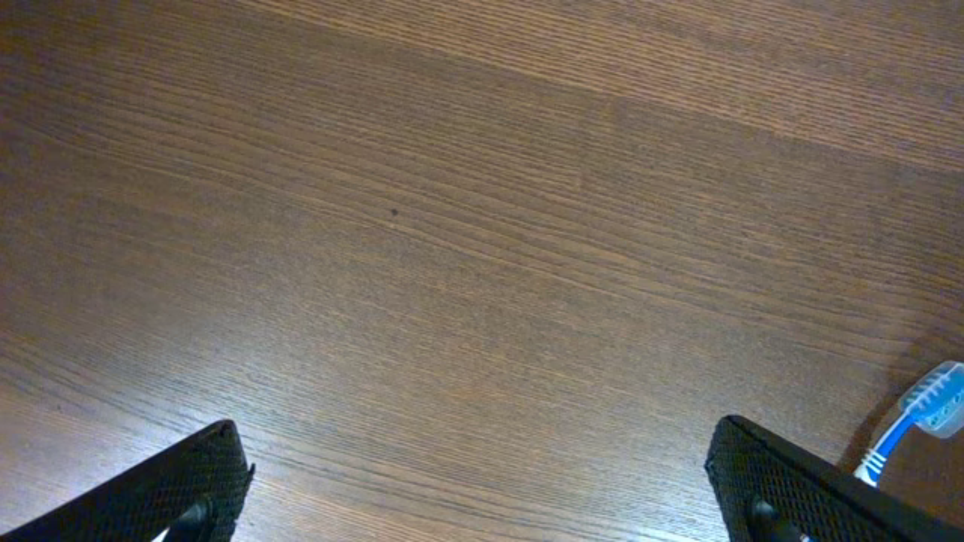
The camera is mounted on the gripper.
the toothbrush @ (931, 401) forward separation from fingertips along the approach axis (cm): 13
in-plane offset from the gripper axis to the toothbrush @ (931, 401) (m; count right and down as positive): 0.23, 0.10
